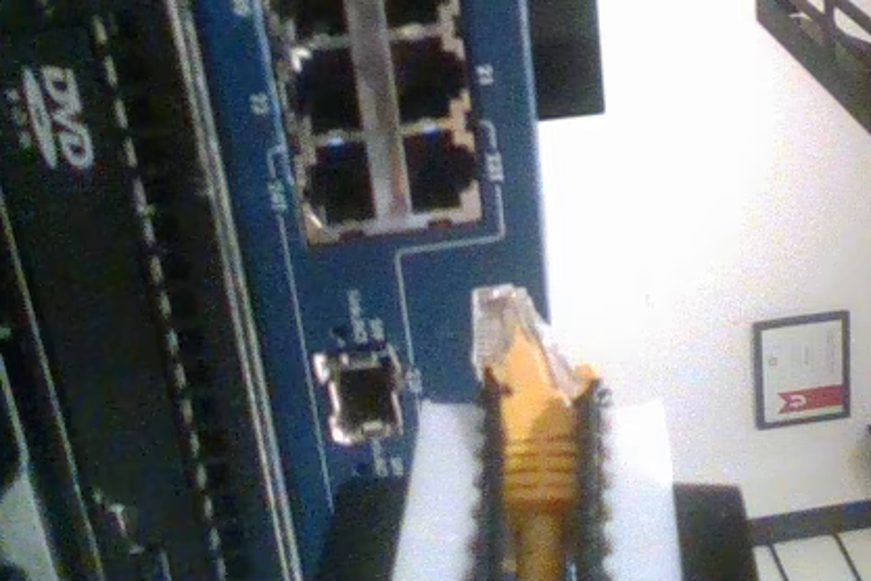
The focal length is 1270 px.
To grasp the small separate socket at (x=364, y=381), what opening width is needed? approximately 0.012 meters
